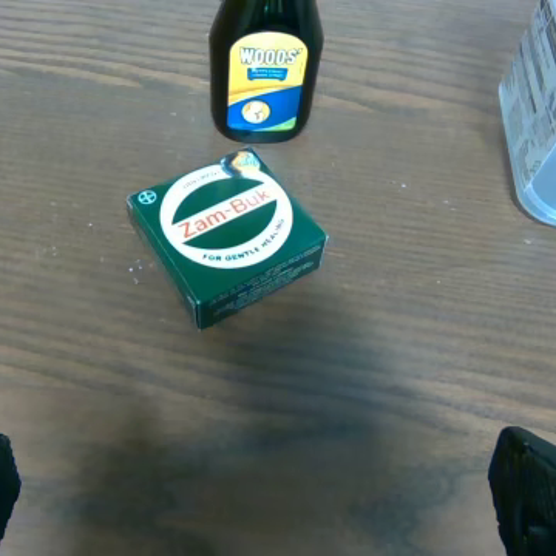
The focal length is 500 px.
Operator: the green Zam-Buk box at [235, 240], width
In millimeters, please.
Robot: 63 millimetres
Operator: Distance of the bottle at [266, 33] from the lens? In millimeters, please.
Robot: 219 millimetres
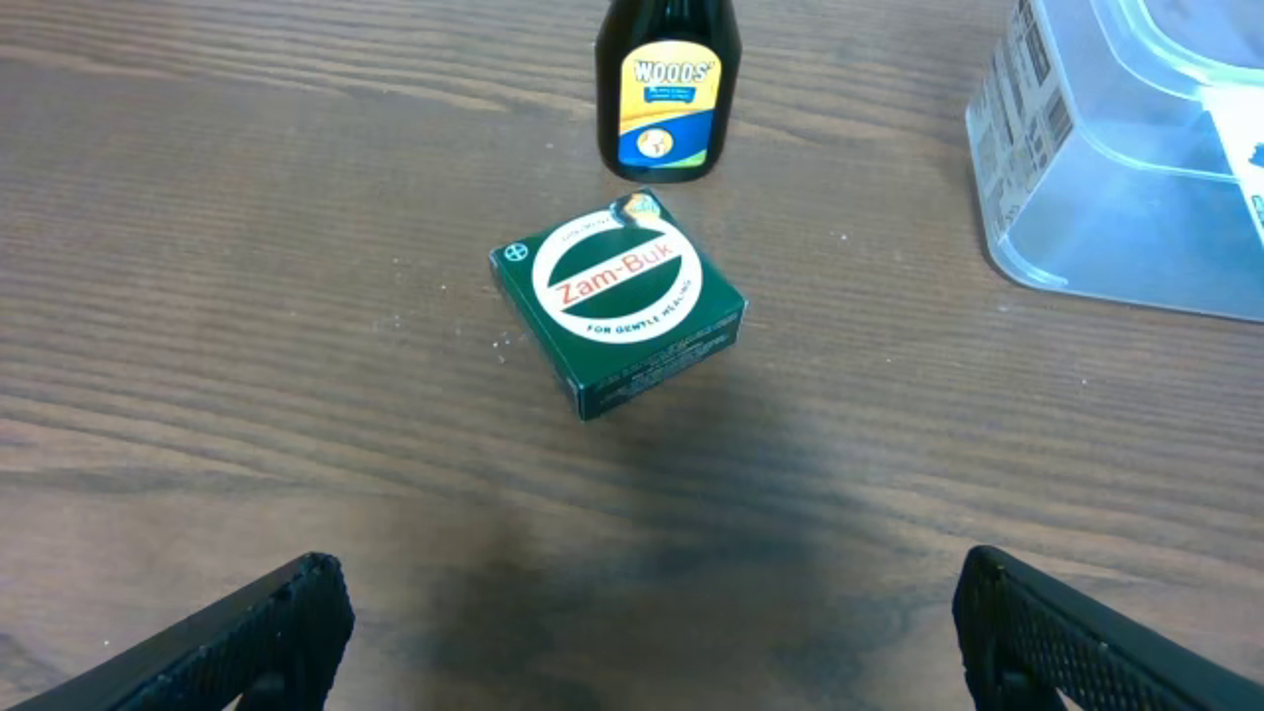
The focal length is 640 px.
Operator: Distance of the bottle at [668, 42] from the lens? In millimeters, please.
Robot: 219 millimetres
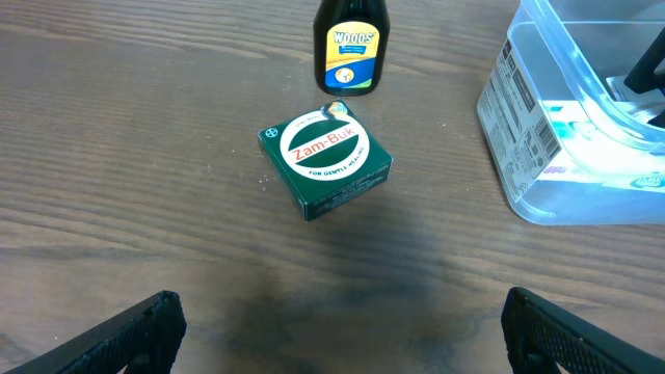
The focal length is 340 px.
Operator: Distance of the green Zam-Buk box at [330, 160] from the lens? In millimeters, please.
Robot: 209 millimetres
